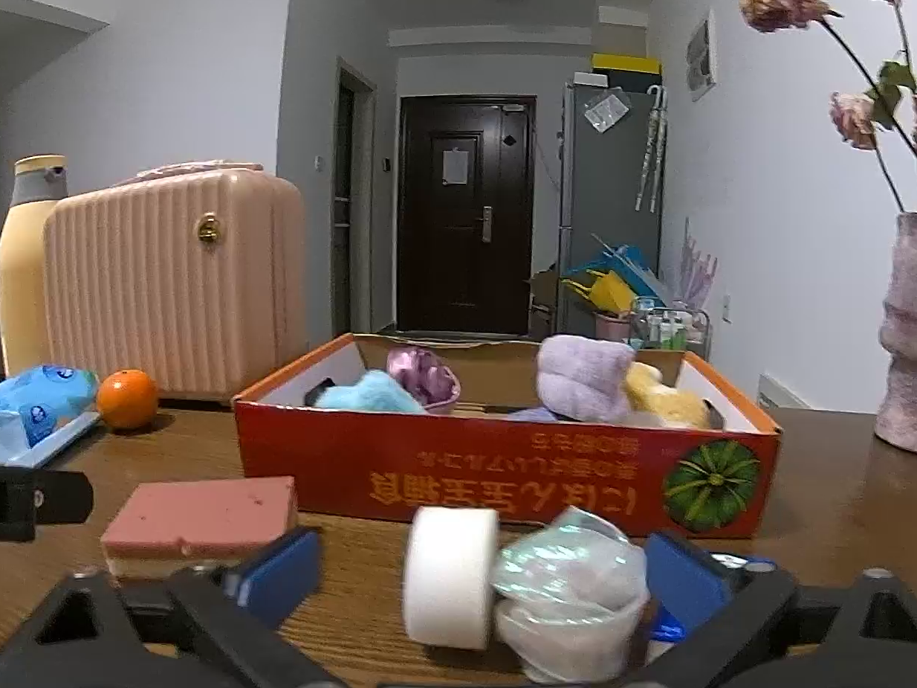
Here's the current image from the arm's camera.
Q: A person facing the same way as the camera: which side of the orange seen at (126, 399) is the white roll seen at (452, 544) on for them, left or right?
[a] left
[b] right
A: b
Q: Sweeping upward from the bottom border of the picture, would the white roll seen at (452, 544) be reached after the orange seen at (126, 399)?
[a] yes
[b] no
A: b
Q: If someone said the white roll seen at (452, 544) is nearer the camera than the lilac towel roll seen at (580, 373), would they be right or wrong?
[a] wrong
[b] right
A: b
Q: If the camera photo were rotated 180 degrees, which side of the orange seen at (126, 399) would the lilac towel roll seen at (580, 373) appear on: right or left?
[a] right
[b] left
A: b
Q: Is the claim 'the white roll seen at (452, 544) is nearer the camera than the orange seen at (126, 399)' true?
[a] no
[b] yes
A: b
